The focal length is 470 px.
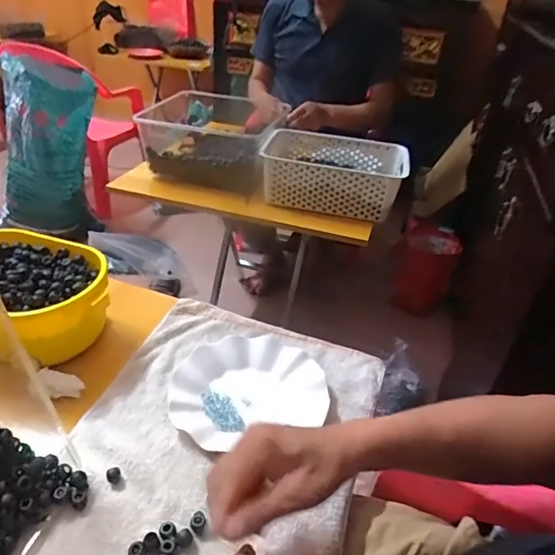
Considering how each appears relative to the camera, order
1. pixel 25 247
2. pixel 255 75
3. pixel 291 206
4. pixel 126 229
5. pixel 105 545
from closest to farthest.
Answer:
pixel 105 545 < pixel 25 247 < pixel 291 206 < pixel 255 75 < pixel 126 229

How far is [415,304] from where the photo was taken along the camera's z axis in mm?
1580

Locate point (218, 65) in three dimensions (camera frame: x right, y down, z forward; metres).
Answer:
(-0.258, -0.922, 2.065)

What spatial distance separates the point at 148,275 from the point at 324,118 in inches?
41.32

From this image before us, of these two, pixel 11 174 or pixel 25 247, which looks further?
pixel 11 174

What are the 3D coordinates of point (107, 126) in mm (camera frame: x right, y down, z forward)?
(-826, -736, 2285)

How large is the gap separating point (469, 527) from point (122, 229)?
178.2 centimetres

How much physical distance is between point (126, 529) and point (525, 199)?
33.07 inches

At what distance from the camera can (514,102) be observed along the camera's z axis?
1.352 meters

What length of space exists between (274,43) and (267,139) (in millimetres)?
788

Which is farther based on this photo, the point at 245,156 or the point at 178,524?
the point at 245,156

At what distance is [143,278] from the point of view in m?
2.070

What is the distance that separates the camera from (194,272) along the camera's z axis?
6.969ft

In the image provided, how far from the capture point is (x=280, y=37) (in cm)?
166.4

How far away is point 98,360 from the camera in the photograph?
669 millimetres

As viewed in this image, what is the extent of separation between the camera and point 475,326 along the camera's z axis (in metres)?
1.371

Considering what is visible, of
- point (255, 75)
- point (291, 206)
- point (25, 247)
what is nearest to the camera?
point (25, 247)

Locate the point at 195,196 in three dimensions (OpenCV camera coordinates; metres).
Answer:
(-0.181, -0.179, 1.041)

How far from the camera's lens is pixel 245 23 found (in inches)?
72.30

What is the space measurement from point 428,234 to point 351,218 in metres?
0.825

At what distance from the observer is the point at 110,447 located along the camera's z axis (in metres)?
0.495

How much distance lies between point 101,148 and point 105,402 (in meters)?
1.564

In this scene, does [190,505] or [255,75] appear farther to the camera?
[255,75]
